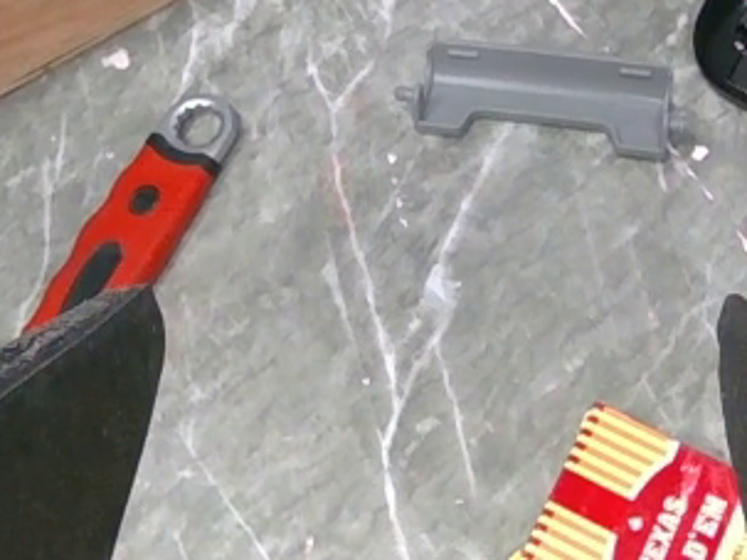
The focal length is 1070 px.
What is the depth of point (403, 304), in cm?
42.0
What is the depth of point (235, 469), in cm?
39.6
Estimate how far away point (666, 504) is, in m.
0.363
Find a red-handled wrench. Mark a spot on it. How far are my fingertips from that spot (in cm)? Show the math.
Where the fingertips would meet: at (434, 317), depth: about 14.9 cm
Red-handled wrench: at (136, 228), depth: about 42.3 cm
Ahead = object depth - fingertip depth = 42.3 - 14.9 = 27.4 cm
Right of the fingertips: about -13.0 cm
Down from the fingertips: about -0.3 cm
Total distance = sqrt(ahead^2 + right^2 + down^2) = sqrt(27.4^2 + (-13.0)^2 + (-0.3)^2) = 30.3 cm
